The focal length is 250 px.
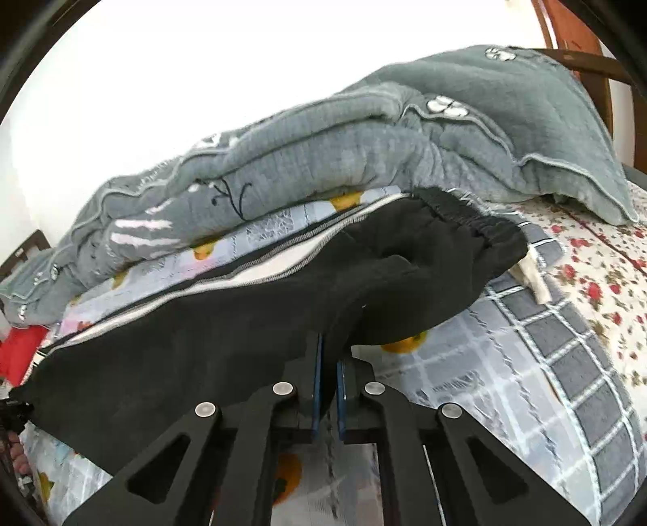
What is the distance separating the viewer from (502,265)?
0.126 m

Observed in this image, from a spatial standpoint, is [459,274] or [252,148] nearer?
[459,274]

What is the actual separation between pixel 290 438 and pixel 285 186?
0.324m

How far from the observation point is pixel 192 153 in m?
0.340

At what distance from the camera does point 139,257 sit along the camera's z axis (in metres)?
0.373

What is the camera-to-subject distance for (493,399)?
0.365 feet

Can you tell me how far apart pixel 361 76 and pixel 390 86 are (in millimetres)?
245

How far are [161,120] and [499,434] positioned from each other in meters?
0.869

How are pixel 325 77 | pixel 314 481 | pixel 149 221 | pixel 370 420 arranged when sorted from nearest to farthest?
pixel 370 420
pixel 314 481
pixel 149 221
pixel 325 77

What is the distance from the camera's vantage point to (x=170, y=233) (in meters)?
0.344

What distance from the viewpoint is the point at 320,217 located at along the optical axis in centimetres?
35.0

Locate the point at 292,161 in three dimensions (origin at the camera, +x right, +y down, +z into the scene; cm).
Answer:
(-4.9, -15.6, 31.5)

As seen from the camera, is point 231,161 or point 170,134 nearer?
point 231,161

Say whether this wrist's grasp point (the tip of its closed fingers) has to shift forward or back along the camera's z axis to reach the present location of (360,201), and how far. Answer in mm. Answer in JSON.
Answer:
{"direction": "forward", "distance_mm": 212}

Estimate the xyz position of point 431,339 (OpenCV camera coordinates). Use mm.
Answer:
(73, 45, 163)

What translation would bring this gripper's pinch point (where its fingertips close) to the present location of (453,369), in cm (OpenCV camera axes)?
(7.9, 2.4, 0.9)

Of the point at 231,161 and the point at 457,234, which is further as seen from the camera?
the point at 231,161

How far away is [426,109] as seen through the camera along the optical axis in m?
0.318

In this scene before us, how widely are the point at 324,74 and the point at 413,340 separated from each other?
63.8 centimetres

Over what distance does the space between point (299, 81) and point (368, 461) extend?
70.6 centimetres

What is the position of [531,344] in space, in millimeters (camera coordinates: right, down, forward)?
(142, 48, 127)

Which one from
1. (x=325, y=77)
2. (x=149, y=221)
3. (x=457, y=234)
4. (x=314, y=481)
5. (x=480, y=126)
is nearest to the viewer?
(x=314, y=481)

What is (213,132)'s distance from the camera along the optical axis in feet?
1.758

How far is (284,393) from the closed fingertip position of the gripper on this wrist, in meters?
0.057

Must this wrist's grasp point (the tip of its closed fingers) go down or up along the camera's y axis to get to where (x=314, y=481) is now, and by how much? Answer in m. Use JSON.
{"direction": "down", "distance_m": 0.078}

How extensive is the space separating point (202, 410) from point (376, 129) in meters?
0.350

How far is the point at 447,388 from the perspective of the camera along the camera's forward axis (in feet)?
0.425
